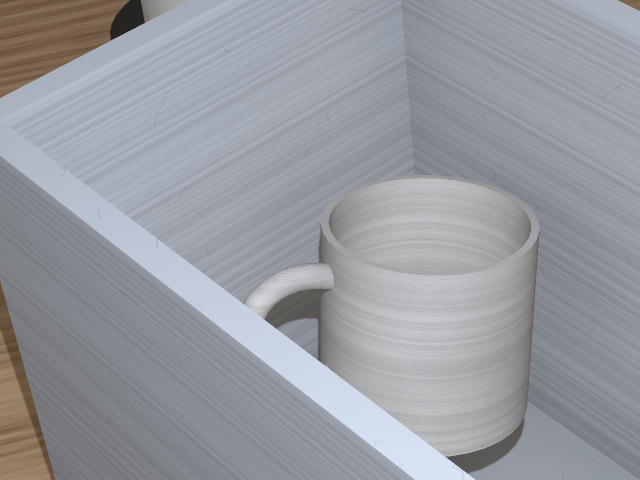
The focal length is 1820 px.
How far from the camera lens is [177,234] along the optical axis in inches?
27.26

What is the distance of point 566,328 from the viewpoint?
737 mm

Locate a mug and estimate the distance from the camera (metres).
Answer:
[426,321], 0.652 metres

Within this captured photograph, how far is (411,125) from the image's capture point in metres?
0.75

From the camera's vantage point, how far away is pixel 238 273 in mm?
726

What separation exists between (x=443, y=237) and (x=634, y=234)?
86 millimetres

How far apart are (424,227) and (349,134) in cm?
4.9

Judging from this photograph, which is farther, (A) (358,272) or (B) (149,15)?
(B) (149,15)

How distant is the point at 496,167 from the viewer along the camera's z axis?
0.72 metres

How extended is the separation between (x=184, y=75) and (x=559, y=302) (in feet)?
0.60

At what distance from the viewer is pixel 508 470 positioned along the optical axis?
29.89 inches

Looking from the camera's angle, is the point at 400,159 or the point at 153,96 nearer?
the point at 153,96

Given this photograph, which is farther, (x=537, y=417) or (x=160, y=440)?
(x=537, y=417)

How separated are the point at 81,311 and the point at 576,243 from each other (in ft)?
0.67

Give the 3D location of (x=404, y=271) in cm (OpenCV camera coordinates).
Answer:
(3.0, 1.1, 64.5)

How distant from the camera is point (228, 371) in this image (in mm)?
532

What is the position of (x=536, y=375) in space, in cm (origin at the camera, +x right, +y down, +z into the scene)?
(9.2, 5.8, 77.3)

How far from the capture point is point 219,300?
0.53 m
